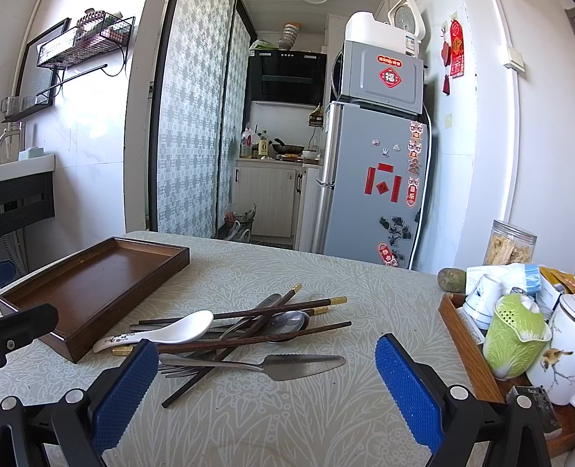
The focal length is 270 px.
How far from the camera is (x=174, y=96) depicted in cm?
105.6

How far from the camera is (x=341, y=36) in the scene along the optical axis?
1.89 meters

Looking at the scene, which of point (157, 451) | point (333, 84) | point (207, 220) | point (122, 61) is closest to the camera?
point (157, 451)

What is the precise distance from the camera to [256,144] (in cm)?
231.6

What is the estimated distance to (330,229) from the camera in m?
1.00

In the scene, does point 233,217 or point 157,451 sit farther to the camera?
point 233,217

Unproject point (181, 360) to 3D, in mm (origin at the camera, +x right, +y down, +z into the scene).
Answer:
(-96, 115, 211)

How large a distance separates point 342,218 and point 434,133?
54.0 centimetres

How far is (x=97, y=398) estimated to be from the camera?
0.05 meters

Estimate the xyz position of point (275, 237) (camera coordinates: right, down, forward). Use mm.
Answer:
(-109, 35, 2410)

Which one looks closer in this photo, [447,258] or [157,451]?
[157,451]

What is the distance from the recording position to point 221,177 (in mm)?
2002

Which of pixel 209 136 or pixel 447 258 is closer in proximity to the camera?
pixel 447 258

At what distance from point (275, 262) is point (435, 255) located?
70.2 centimetres

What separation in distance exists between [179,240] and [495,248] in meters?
0.64

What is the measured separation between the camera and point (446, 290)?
1.416 feet

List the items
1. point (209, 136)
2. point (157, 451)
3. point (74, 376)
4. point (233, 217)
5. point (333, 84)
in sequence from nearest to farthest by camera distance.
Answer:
point (157, 451) < point (74, 376) < point (333, 84) < point (209, 136) < point (233, 217)

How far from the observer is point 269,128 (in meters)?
2.60

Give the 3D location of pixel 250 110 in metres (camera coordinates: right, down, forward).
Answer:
(-0.355, -1.280, 2.562)

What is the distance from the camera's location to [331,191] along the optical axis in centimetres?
96.6

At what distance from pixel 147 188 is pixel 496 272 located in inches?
45.73

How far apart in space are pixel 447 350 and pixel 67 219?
120.6cm

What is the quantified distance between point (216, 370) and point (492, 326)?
297 mm
